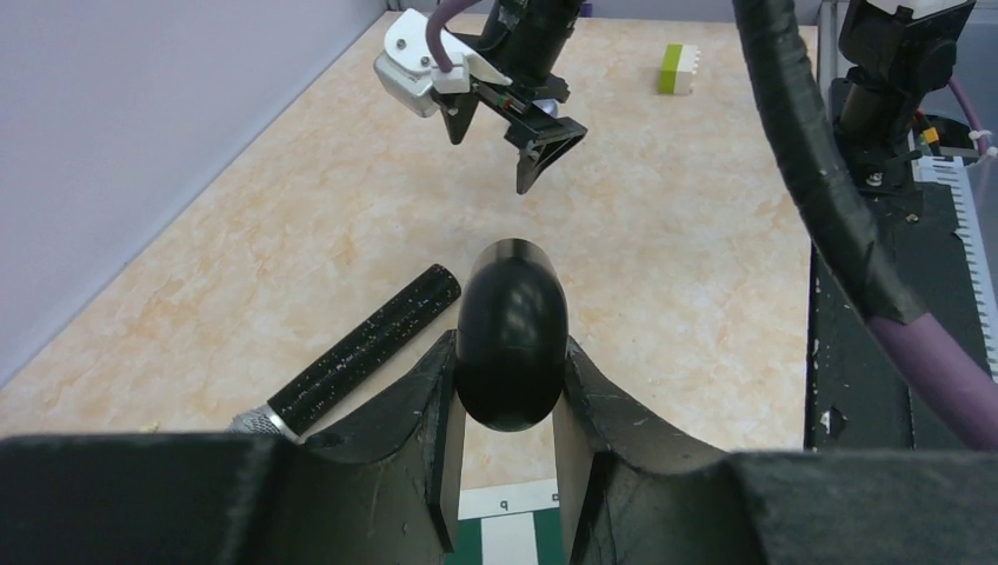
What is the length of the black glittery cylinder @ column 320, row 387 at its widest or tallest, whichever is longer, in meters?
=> 0.182 meters
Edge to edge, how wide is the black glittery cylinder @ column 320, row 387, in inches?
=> 1.5 inches
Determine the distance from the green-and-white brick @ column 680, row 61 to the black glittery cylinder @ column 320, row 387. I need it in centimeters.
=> 56.2 centimeters
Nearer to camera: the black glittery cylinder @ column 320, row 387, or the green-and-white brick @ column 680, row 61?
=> The black glittery cylinder
